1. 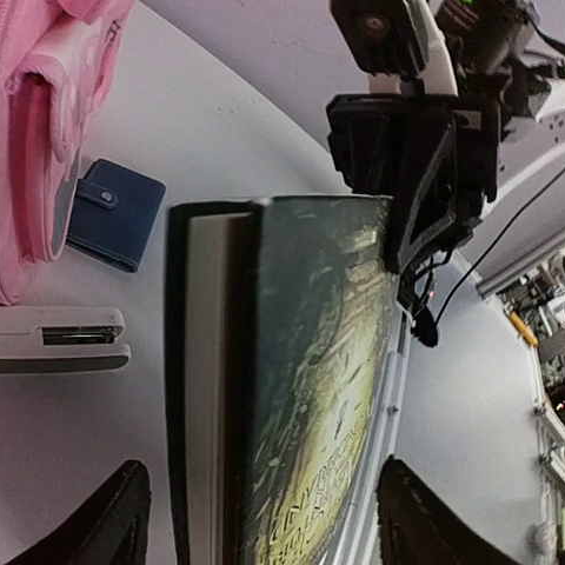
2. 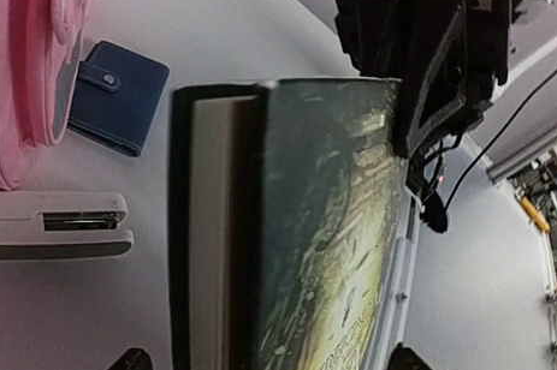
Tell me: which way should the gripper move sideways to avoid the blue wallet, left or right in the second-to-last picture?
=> Right
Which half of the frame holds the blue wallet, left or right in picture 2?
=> Left
